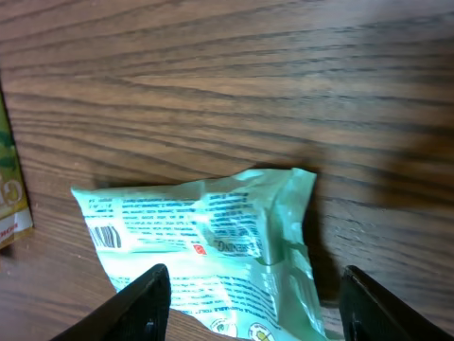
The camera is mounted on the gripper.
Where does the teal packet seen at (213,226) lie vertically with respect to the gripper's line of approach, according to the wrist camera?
4 millimeters up.
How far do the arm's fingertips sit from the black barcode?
About 87 millimeters.
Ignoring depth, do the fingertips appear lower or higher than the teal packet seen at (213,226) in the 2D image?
Lower.
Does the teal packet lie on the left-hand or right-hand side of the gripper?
Left.
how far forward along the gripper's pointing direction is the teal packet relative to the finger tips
About 23 millimeters.
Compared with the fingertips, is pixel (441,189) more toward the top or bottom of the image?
Top.
